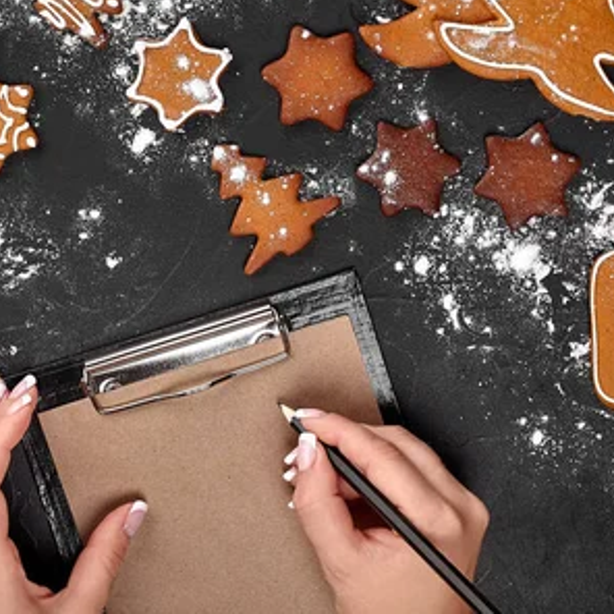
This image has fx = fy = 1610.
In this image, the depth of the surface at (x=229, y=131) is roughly 80 centimeters.
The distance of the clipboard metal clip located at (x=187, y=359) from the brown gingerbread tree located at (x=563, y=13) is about 25 centimeters.
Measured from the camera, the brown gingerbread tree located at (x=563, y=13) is 78 centimeters away.
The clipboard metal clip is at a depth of 79 centimeters.
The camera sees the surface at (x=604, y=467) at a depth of 80 centimeters.
